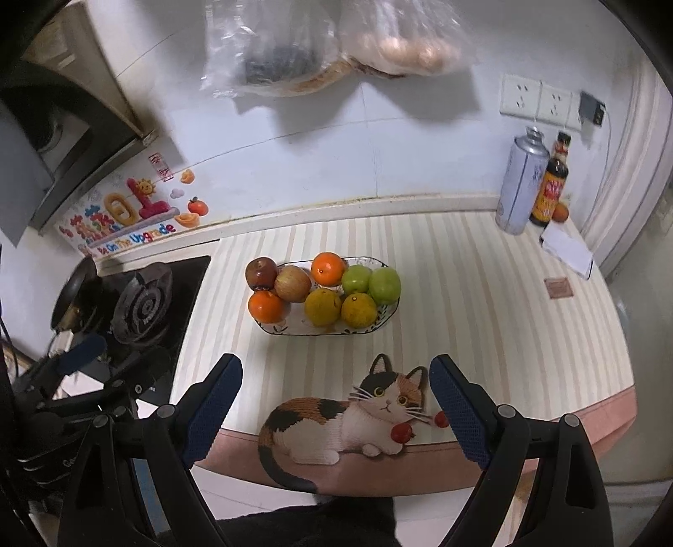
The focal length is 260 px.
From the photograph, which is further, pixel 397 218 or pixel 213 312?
pixel 397 218

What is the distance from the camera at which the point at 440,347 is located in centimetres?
40.1

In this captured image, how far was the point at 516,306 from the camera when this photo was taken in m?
0.403

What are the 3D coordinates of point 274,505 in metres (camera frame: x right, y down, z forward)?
(-0.284, 1.025, 0.868)

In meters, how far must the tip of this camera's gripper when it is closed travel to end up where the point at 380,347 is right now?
0.312

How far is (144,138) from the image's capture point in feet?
1.092

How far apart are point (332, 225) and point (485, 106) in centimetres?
43.7

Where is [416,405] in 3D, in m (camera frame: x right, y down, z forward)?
(0.126, 0.185, 0.359)

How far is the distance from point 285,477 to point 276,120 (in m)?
0.621

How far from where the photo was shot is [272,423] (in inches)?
15.15

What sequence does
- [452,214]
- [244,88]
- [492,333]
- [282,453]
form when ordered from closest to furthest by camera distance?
[244,88]
[282,453]
[492,333]
[452,214]

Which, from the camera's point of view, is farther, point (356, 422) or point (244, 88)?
point (356, 422)

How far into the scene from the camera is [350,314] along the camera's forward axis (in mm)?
411

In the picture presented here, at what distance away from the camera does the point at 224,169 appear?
499 mm

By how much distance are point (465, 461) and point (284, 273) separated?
440mm

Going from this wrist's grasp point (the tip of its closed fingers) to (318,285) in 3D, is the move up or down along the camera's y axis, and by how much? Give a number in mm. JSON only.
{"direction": "up", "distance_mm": 38}

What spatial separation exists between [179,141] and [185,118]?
6.1cm

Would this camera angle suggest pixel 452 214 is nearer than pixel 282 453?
No

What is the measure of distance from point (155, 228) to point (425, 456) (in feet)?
2.898

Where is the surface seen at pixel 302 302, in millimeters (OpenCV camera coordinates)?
(-61, 30, 487)

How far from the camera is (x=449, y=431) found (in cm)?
32.3

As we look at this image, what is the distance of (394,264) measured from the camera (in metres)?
0.512

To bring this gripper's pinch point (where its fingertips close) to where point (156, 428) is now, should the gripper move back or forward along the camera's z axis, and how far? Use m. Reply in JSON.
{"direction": "back", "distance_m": 0.071}

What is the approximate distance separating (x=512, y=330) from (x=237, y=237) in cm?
67.7

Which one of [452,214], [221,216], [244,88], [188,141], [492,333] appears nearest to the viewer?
[244,88]

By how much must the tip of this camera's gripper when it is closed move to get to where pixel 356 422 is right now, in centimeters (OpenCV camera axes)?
(3.3, 17.4, 23.5)

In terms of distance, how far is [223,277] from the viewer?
589 millimetres
